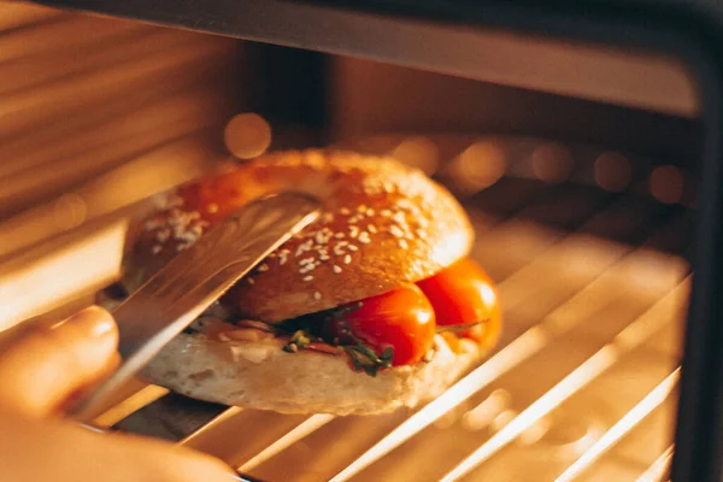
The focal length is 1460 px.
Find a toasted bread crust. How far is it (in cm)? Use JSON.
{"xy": [331, 250], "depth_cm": 43.3}
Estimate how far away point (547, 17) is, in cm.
29.9
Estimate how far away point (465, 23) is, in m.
0.307
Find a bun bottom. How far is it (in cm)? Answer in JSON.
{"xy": [299, 377], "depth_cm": 42.4}
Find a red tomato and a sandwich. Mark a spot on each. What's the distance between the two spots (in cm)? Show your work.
Red tomato: pixel (392, 324), depth ≈ 42.3 cm
Sandwich: pixel (328, 292), depth ≈ 42.5 cm
Difference in the image plane ≈ 2.1 cm
Depth difference = 42.5 - 42.3 = 0.2 cm
Distance = √(difference in the image plane² + depth difference²) = √(2.1² + 0.2²) = 2.1 cm
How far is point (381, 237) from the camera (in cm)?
43.9
